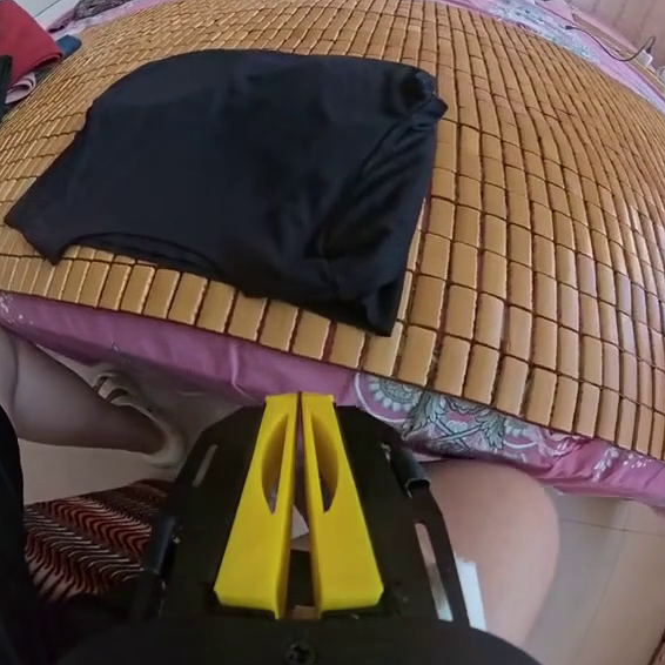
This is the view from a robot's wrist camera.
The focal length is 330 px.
Prompt: Find the distance between point 187,544 and the camera. I need it in centimetres.
Response: 5.6 centimeters

Prompt: Can you measure point 300,385 to point 138,303? I need it in centimetres.
Response: 14.8 centimeters

Prompt: What's the as-the-crow-flies distance from point 96,302 to point 228,269? I need it in centimetres.
Response: 12.4 centimeters

